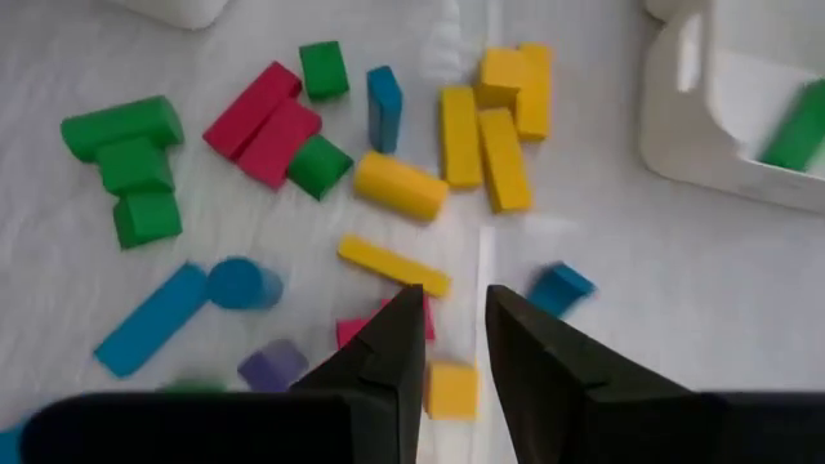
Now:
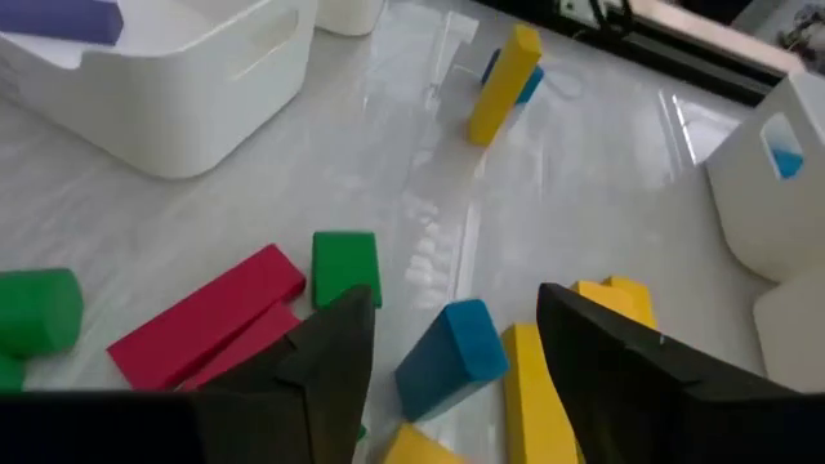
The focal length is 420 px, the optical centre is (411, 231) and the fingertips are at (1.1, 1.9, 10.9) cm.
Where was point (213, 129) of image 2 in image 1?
out of view
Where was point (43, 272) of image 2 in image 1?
[151, 99]
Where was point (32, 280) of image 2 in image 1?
[148, 103]
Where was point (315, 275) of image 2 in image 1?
[306, 77]
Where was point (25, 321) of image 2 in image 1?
[155, 124]
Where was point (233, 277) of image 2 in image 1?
[255, 89]
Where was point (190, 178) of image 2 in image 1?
[206, 27]
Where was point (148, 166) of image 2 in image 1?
[178, 21]
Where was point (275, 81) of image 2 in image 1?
out of view
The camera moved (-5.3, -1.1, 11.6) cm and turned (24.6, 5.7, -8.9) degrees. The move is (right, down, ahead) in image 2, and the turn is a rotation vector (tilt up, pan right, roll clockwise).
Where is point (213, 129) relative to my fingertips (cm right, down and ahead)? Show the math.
Match in image 1: out of view, so can't triangulate
Depth by eye ~ 20.2 cm
Right of the camera = (x - centre x) * depth / focal length = (213 - 411) * 20.2 / 420 = -9.5 cm
Down from the camera = (y - centre y) * depth / focal length = (129 - 231) * 20.2 / 420 = -4.9 cm
Offset = (right, down, depth) - fingertips = (-9.5, -4.9, 20.2) - (1.1, 1.9, 10.9) = (-10.6, -6.8, 9.3) cm
If I closed now, would that point be between the fingertips? no
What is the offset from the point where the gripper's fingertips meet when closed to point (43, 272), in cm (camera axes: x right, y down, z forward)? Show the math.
Match in image 1: (151, 99)
Lens distortion: small
With the camera's turn undone = (151, 99) rotated by (-24.6, -5.7, 8.9) degrees = (118, 239)
Disparity in x = 118 - 43 = 75 px
Pixels from centre = 118 - 411 = -293 px
Depth = (focal length * move right - pixels from centre * move ahead) / disparity = (420 * (-5.3) - (-293) * 11.6) / 75 = (-2226 - (-3398.8)) / 75 = 1172.8 / 75 = 15.6 cm
Right of the camera ~ -13.8 cm
Down from the camera ~ 1.6 cm
Offset = (right, down, depth) - fingertips = (-13.8, 1.6, 15.6) - (1.1, 1.9, 10.9) = (-14.9, -0.3, 4.7) cm
If I closed now, would that point be between the fingertips? no
